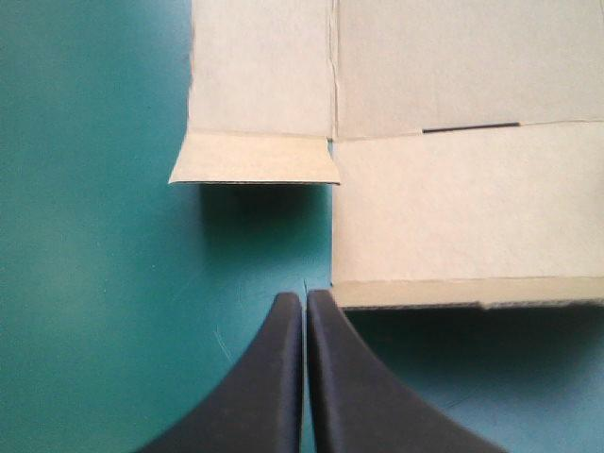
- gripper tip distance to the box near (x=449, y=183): 20.6 centimeters
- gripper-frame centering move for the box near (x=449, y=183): 9.6 centimeters to the right, 2.2 centimeters down
